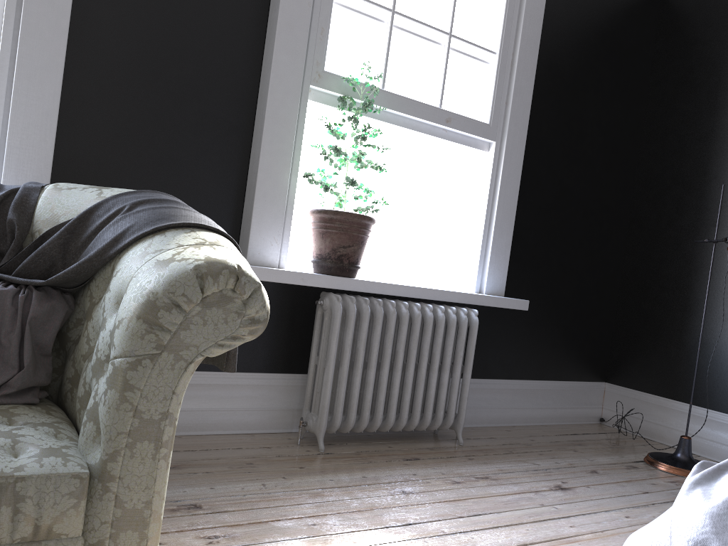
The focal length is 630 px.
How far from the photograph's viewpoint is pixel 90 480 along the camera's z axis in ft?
4.90

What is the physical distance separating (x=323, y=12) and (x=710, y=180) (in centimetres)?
304

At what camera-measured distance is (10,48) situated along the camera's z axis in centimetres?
261

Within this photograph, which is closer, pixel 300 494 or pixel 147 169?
pixel 300 494

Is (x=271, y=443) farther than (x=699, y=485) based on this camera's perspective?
Yes

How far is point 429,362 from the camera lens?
3.71 meters

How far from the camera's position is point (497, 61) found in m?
4.04

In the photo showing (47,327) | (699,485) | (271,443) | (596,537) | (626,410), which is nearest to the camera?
(699,485)

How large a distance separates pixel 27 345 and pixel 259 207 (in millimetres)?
1595

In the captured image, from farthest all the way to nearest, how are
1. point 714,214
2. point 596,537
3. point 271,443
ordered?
point 714,214 → point 271,443 → point 596,537

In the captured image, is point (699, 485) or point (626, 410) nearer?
point (699, 485)

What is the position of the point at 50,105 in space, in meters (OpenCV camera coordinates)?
(-1.34, -0.77, 2.68)

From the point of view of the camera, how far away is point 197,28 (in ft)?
10.2

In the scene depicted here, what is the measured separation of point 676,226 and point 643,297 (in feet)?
1.92

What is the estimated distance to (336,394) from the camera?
10.9 feet

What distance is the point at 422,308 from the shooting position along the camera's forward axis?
11.9 ft

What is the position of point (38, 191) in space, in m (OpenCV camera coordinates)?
(-1.12, -0.32, 2.17)

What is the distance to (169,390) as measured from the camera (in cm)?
151

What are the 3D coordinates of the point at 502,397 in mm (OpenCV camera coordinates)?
(977, 788, 4456)

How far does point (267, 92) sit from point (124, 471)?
223cm

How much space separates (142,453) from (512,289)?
3.36 m

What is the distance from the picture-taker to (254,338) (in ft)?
5.36

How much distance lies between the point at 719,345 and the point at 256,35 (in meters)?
3.64
